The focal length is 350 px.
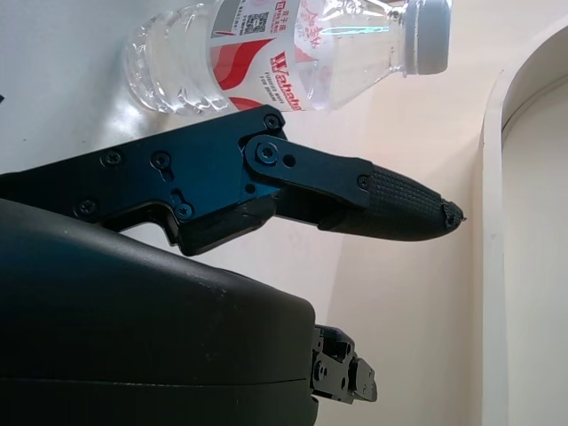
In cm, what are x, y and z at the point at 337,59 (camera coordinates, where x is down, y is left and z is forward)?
(-7.2, -2.2, 16.3)

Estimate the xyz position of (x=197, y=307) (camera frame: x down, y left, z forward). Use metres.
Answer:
(0.017, 0.017, 0.063)

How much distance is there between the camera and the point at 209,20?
172mm

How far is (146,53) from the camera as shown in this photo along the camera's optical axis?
200mm

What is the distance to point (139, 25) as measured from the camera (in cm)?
20.2

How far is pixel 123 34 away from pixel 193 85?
5.1 cm

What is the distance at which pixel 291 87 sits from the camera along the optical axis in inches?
6.73

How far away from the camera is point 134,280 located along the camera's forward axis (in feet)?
0.181

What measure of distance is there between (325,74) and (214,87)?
0.195 feet

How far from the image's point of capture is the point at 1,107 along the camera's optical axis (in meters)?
0.143

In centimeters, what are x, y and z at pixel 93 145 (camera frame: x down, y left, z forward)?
(-3.6, 10.6, 18.5)

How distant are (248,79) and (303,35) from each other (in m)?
0.034

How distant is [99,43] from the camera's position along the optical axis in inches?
7.14

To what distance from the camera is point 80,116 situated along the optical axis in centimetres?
17.7

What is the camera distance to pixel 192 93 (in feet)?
0.633

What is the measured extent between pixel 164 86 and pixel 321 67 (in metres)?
0.094

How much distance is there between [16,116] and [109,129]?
47 mm

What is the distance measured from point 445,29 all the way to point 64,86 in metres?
0.180
